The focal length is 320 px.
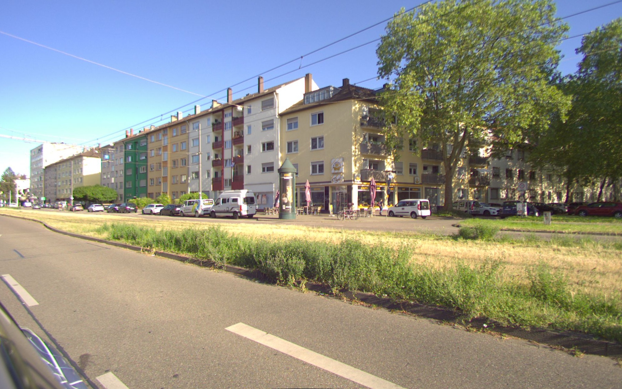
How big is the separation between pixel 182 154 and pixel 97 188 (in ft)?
121

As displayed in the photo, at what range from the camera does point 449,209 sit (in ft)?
114

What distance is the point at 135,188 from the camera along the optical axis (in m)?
71.5

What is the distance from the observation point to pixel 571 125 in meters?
30.1

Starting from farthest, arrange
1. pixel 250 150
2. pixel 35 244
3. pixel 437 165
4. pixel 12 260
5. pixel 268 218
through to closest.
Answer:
pixel 250 150, pixel 437 165, pixel 268 218, pixel 35 244, pixel 12 260

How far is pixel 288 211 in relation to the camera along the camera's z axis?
28.3 meters

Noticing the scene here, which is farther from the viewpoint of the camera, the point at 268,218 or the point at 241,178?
the point at 241,178

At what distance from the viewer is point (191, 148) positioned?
182ft

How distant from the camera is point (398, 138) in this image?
107 feet

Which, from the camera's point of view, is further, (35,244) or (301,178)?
(301,178)

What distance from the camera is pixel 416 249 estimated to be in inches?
342

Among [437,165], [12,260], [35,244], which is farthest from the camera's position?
[437,165]

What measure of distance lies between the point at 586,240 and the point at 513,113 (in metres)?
21.8

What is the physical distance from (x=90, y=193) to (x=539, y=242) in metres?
83.6

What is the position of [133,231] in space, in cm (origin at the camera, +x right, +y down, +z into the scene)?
(-601, 130, 1123)

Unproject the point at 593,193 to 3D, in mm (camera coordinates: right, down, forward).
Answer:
(59411, -97, 66814)

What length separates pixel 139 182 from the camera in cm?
6931

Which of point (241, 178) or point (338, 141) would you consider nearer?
point (338, 141)

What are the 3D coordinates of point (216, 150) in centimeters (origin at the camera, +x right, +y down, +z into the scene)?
(-1432, -667, 5192)

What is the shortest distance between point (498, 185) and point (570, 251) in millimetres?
46346

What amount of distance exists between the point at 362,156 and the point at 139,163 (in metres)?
53.9

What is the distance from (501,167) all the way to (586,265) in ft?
162

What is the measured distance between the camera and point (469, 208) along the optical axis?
34.5 m
